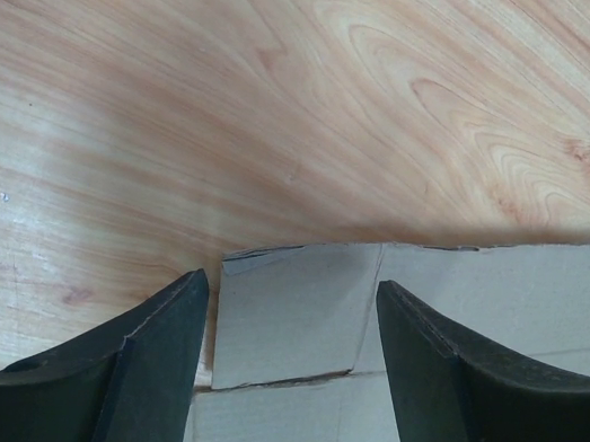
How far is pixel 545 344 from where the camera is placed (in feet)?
0.69

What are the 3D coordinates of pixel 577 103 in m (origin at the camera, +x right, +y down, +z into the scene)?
(0.124, -0.052, 0.193)

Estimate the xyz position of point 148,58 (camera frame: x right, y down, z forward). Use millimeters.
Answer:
(-45, -50, 135)

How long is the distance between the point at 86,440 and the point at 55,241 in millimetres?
88

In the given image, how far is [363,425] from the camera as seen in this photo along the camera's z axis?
0.19 m

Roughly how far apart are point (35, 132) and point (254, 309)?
0.09 m

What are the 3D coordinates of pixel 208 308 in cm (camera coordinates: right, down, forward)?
(-3.1, 3.1, 15.7)

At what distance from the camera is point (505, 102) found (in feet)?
0.59

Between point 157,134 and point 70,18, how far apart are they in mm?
40

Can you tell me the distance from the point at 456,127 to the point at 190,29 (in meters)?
0.11

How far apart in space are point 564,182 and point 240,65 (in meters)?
0.15

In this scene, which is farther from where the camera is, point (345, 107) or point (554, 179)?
point (554, 179)

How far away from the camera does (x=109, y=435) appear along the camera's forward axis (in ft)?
0.24

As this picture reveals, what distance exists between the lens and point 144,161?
0.14 meters

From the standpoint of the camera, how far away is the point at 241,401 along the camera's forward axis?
16.8 cm

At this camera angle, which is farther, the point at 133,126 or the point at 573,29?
the point at 573,29

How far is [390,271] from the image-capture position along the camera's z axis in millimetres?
173

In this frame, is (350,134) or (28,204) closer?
(28,204)

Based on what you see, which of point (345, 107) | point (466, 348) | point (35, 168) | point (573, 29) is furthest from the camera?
point (573, 29)

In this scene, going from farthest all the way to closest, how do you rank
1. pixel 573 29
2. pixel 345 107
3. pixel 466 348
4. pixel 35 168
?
pixel 573 29 → pixel 345 107 → pixel 35 168 → pixel 466 348

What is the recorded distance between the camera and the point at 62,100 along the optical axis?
0.13m

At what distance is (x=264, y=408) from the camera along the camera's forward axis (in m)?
0.17

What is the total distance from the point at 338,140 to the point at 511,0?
9.0 centimetres
